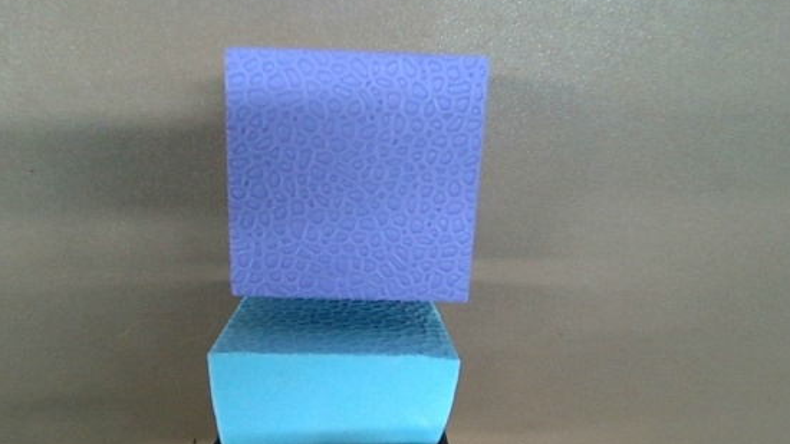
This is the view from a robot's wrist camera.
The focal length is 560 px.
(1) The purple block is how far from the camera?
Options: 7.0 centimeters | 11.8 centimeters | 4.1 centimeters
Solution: 11.8 centimeters
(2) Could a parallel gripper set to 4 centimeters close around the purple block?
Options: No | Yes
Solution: No
